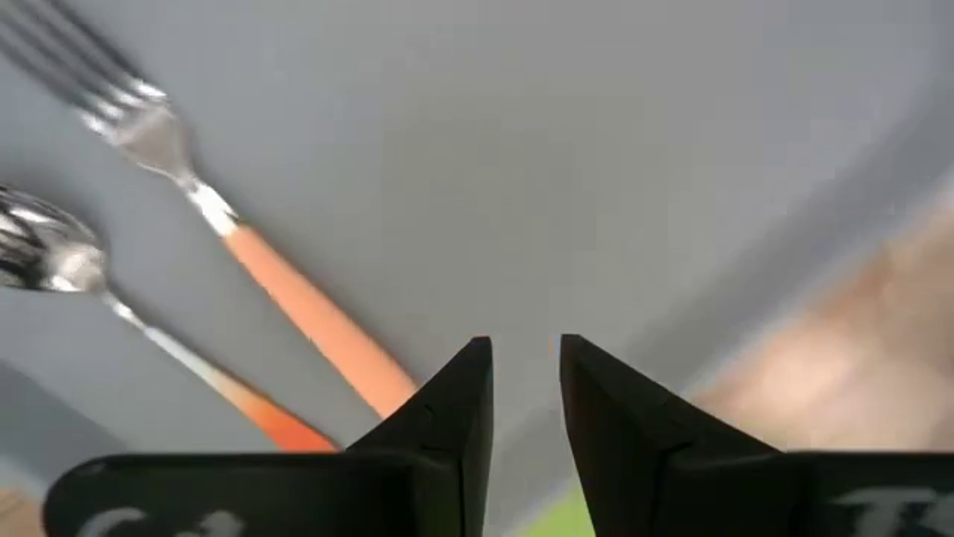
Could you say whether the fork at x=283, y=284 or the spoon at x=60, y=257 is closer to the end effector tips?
Nearer: the fork
